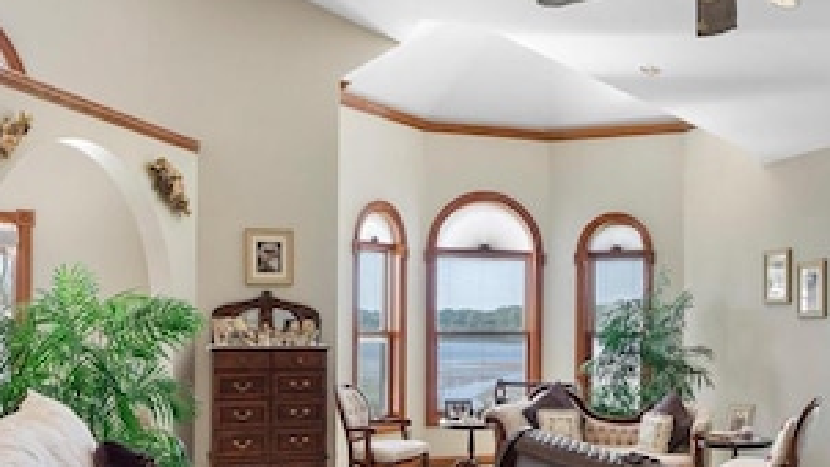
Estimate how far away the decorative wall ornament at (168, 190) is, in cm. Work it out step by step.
Edges: (162, 156), (181, 216)
Real span ≈ 40.3 cm
Apparent span = sqrt((181 - 162)^2 + (216 - 156)^2) = 63 px
Focal length ≈ 1020 px
Depth = focal length * real span / apparent span = 1020 * 40.3 / 63 = 652.5 cm
